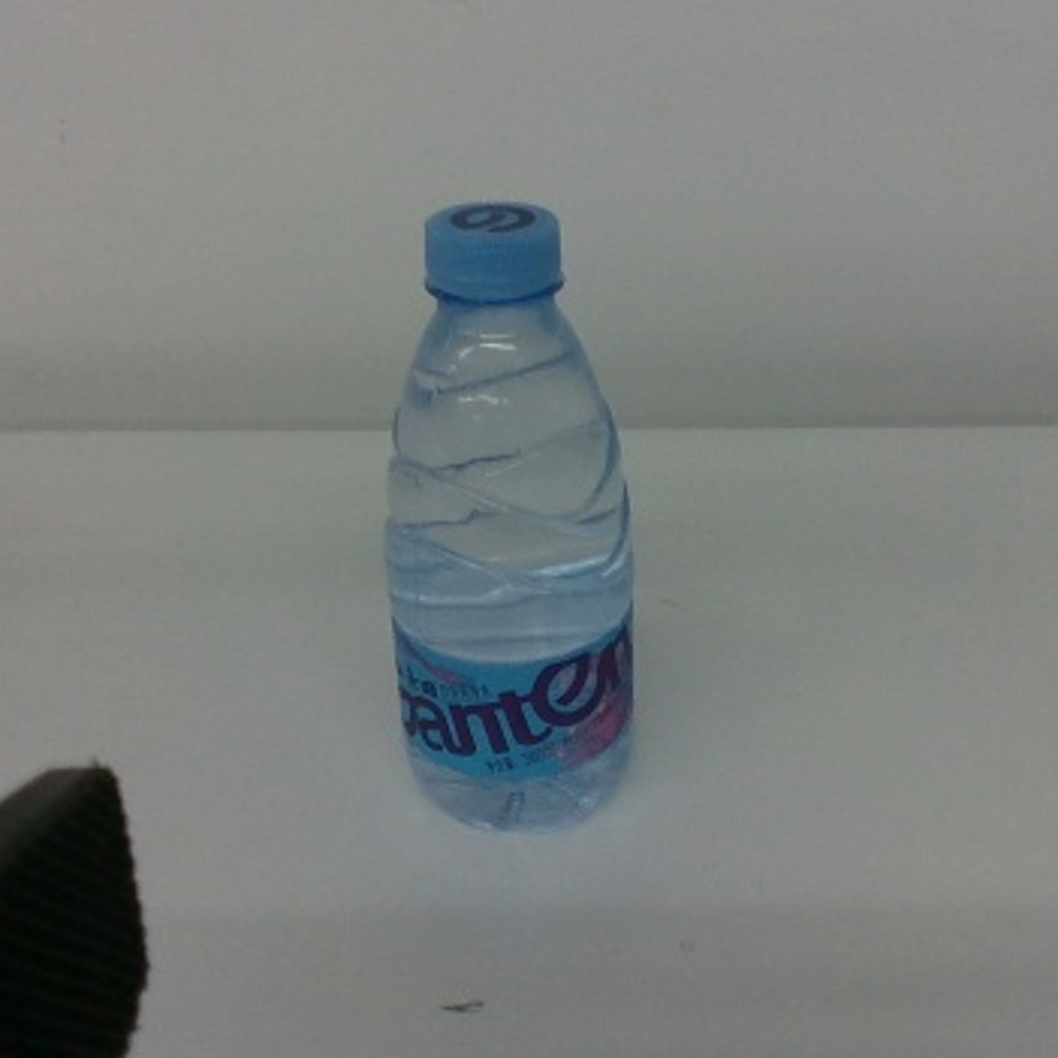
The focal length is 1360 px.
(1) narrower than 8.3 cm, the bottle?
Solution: Yes
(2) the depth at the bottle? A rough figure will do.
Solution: 32 cm
